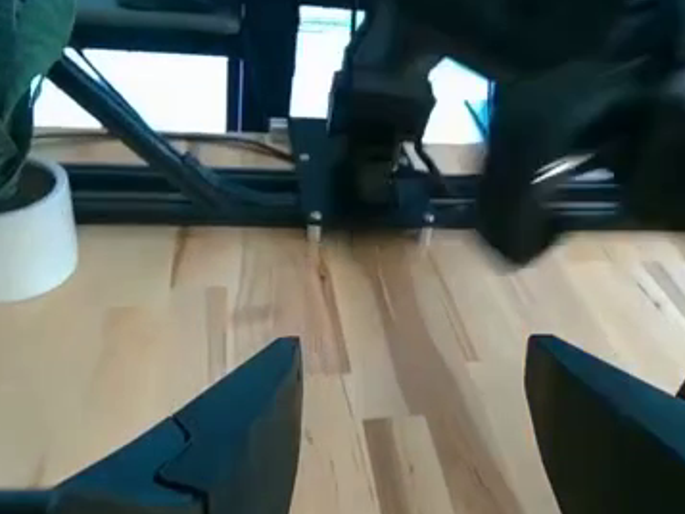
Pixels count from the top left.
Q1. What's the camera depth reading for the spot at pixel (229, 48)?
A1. 87.0 centimeters

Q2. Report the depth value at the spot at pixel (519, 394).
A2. 45.0 centimeters

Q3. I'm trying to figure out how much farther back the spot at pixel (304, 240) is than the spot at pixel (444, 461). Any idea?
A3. 17.5 centimeters

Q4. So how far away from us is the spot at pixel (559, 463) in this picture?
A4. 9.2 centimeters

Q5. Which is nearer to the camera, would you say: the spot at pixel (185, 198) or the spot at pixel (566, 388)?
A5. the spot at pixel (566, 388)

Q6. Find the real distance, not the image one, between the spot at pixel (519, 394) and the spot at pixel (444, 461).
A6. 8.8 centimeters

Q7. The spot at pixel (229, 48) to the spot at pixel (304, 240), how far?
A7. 42.4 centimeters

